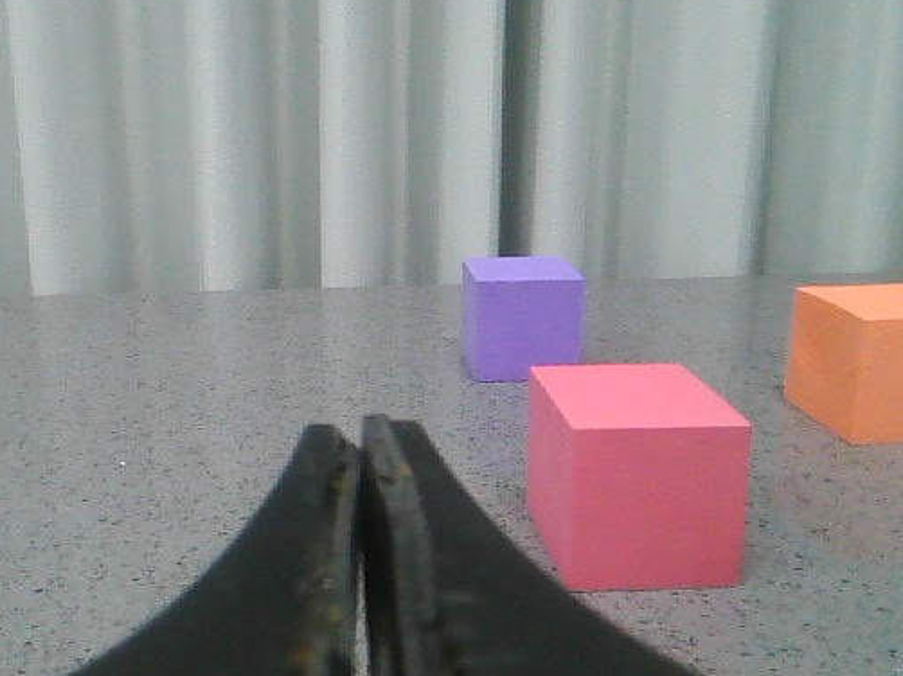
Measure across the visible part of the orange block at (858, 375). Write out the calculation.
True size ≈ 8.1 cm
Opposite edges: (858, 286), (858, 443)
Size in the image = 443 − 286 = 157 px
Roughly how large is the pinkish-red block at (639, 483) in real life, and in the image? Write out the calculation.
True size ≈ 8.1 cm
Opposite edges: (639, 365), (639, 588)
Size in the image = 588 − 365 = 223 px
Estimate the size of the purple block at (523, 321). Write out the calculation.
True size ≈ 7.4 cm
Opposite edges: (523, 257), (523, 380)
Size in the image = 380 − 257 = 123 px
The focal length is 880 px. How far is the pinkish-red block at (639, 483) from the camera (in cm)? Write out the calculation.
Depth = focal length × true size ÷ size in the image = 880 × 8.1 ÷ 223 = 32.0 cm
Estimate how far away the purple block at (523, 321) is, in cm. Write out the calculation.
Depth = focal length × true size ÷ size in the image = 880 × 7.4 ÷ 123 = 52.9 cm
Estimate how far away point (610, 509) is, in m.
0.30
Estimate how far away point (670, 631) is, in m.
0.28
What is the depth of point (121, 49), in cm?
68.9
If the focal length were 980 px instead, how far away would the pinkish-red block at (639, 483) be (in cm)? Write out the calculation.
Depth = focal length × true size ÷ size in the image = 980 × 8.1 ÷ 223 = 35.6 cm
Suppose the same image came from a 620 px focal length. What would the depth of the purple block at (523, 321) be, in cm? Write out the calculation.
Depth = focal length × true size ÷ size in the image = 620 × 7.4 ÷ 123 = 37.3 cm
